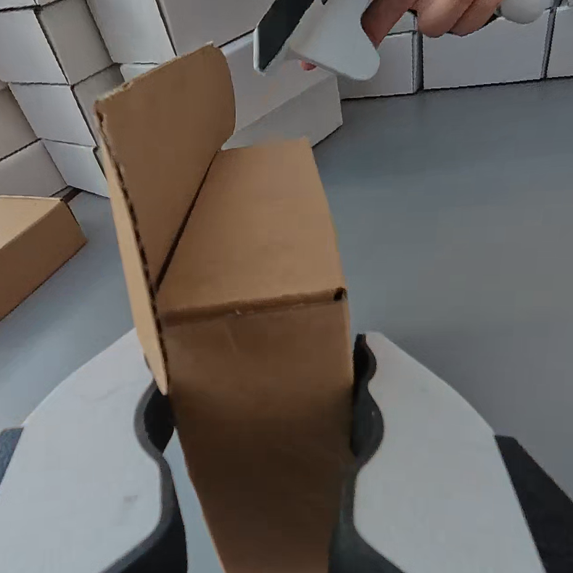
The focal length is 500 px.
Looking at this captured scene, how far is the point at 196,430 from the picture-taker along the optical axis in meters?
0.107

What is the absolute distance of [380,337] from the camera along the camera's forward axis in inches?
4.77

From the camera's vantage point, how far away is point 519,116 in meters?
0.460

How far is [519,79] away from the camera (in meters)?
0.510

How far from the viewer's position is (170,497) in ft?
0.235

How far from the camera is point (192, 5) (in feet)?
1.256

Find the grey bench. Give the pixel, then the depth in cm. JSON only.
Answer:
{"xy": [564, 295], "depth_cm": 27.7}

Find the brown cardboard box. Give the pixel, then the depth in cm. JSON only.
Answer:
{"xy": [243, 295], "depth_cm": 9.7}

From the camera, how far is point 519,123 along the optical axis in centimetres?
45.1

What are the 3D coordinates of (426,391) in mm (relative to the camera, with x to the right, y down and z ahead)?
(28, 23, 100)

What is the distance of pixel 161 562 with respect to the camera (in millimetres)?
64

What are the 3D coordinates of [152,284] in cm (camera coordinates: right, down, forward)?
(-2.5, 0.1, 9.1)
